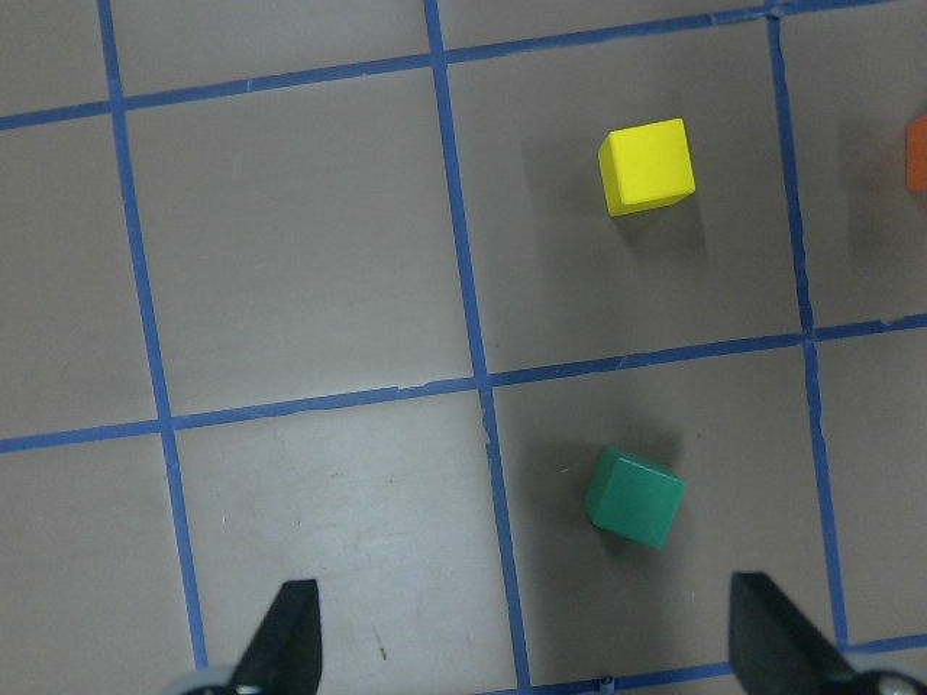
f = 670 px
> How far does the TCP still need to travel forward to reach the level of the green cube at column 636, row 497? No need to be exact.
28 cm.
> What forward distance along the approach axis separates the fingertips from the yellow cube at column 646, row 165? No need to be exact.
30 cm ahead.
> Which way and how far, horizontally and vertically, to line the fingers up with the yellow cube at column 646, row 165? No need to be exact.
10 cm right and 15 cm up, then it's aligned.
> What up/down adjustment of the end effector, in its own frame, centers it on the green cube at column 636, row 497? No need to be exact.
For the arm to point straight at the green cube at column 636, row 497, its up/down shift in the gripper's own frame is 7 cm down.
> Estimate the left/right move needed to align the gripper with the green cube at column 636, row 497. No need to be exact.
I'd say 10 cm right.
